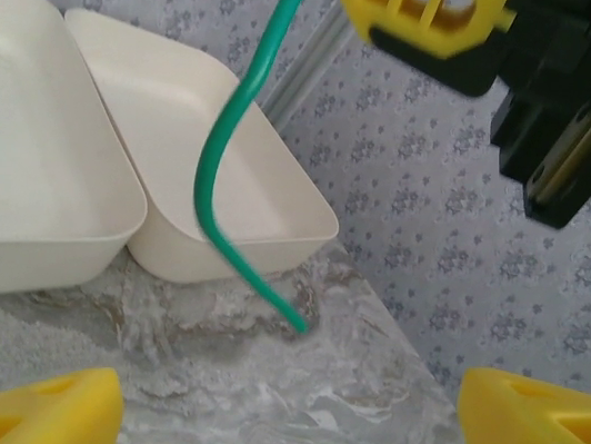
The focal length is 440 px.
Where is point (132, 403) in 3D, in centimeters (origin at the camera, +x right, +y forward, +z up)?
(-11.9, 31.2, -13.3)

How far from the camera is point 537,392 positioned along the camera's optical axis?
0.257 feet

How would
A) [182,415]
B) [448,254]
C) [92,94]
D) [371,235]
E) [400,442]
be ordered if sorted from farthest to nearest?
[371,235] > [448,254] > [400,442] > [92,94] > [182,415]

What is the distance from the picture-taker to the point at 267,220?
1.924 feet

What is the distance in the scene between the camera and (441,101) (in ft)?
2.131

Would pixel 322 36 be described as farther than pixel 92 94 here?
Yes

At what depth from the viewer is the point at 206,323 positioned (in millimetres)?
405

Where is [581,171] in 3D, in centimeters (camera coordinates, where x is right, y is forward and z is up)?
(7.5, 11.5, 1.3)

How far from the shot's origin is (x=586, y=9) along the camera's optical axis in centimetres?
9.6

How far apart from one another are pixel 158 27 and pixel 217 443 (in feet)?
1.730

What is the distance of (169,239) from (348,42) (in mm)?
542

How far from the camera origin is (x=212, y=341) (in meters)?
0.396

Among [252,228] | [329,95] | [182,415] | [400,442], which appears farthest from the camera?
[329,95]

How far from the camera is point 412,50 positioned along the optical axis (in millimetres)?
123

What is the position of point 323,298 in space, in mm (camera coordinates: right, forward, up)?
(35, 549, -96)

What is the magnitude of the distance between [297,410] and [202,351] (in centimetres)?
10.5

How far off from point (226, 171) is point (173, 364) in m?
0.315

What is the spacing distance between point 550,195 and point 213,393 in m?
0.314

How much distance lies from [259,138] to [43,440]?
57.7 centimetres

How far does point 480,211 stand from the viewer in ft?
2.014

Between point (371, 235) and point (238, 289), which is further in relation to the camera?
point (371, 235)

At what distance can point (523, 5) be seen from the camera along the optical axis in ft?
0.329
